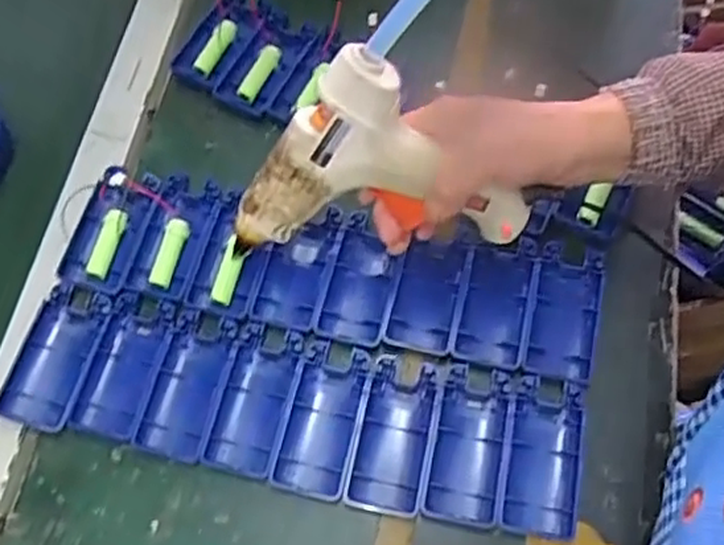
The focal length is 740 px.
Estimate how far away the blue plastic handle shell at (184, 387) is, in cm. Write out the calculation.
Endpoints: (211, 314), (161, 455)
True span: about 9.7 cm
Span in pixels = sqrt((211 - 161)^2 + (455 - 314)^2) = 150 px
Depth = focal length * true span / span in pixels = 740 * 9.7 / 150 = 47.9 cm
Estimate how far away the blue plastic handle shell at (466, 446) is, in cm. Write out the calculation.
Endpoints: (497, 371), (469, 526)
True span: about 9.7 cm
Span in pixels = sqrt((497 - 469)^2 + (526 - 371)^2) = 158 px
Depth = focal length * true span / span in pixels = 740 * 9.7 / 158 = 45.4 cm
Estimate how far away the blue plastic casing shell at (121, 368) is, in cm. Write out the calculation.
Endpoints: (152, 297), (99, 435)
True span: about 9.7 cm
Span in pixels = sqrt((152 - 99)^2 + (435 - 297)^2) = 148 px
Depth = focal length * true span / span in pixels = 740 * 9.7 / 148 = 48.5 cm
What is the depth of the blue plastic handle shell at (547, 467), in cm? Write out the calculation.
Endpoints: (552, 379), (535, 535)
True span: about 9.6 cm
Span in pixels = sqrt((552 - 535)^2 + (535 - 379)^2) = 157 px
Depth = focal length * true span / span in pixels = 740 * 9.6 / 157 = 45.2 cm
